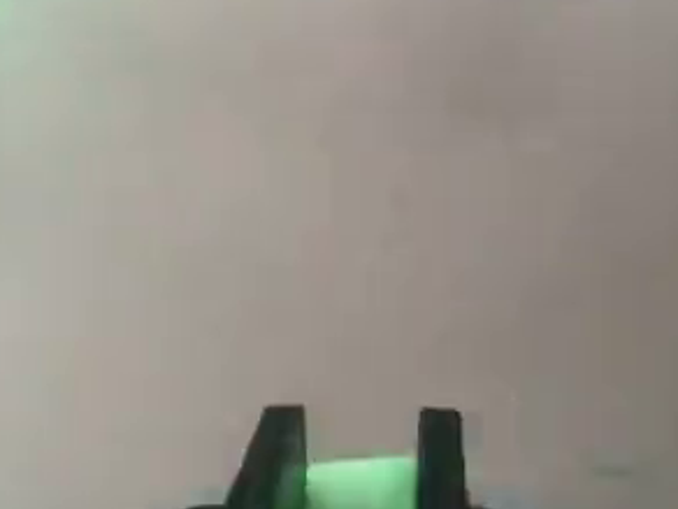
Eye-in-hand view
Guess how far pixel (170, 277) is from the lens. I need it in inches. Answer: ~11.6 inches
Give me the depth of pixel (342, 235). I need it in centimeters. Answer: ~24.9 centimeters
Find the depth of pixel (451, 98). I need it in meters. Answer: ~0.217 meters
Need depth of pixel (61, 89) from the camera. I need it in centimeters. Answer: ~30.3 centimeters
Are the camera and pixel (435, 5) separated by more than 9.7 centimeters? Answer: yes
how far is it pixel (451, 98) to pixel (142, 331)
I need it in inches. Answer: ~5.7 inches
